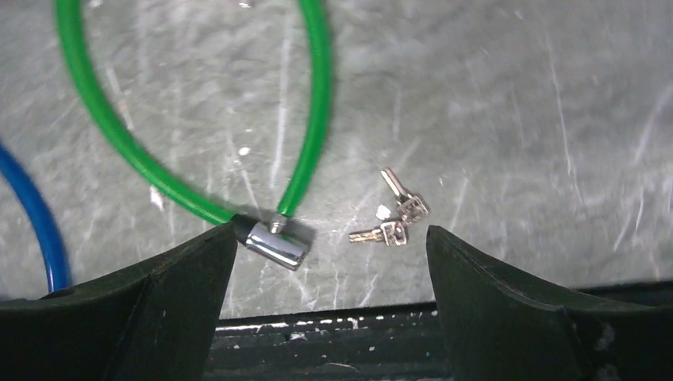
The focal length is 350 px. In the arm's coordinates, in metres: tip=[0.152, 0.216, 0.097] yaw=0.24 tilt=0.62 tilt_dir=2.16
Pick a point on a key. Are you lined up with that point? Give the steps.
Key: at (389, 233)
Going straight down, the gripper lands at: (366, 179)
Gap right in the image ≈ 0.017 m
Gap up in the image ≈ -0.037 m
Image right, in the arm's axes = (cos(yaw), sin(yaw)) = (cos(0.24), sin(0.24)) = (0.971, 0.238)
Image up, in the arm's axes = (-sin(yaw), cos(yaw)) = (-0.238, 0.971)
Move = gap right * image right + gap up * image up = 0.017 * (0.971, 0.238) + (-0.037) * (-0.238, 0.971) = (0.025, -0.032) m
Goal = tip + move = (0.152, 0.216) + (0.025, -0.032) = (0.177, 0.184) m
Distance to move = sqrt(0.025^2 + (-0.032)^2) = 0.041 m
Lined up (within 0.02 m)? 0.041 >= 0.02, so no
